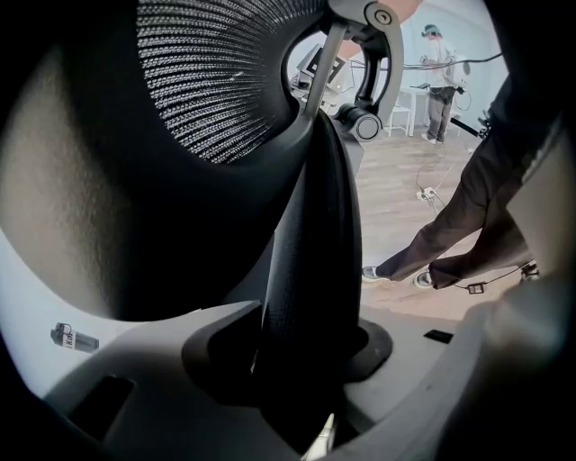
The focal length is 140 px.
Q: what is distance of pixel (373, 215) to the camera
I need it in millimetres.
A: 1073mm
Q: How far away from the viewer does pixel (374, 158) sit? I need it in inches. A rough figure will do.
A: 58in
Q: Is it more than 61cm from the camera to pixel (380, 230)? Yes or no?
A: yes
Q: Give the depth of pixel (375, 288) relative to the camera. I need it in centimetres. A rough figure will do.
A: 79cm
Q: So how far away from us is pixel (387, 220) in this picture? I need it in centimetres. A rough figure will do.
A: 100cm
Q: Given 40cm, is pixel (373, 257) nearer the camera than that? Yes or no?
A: no
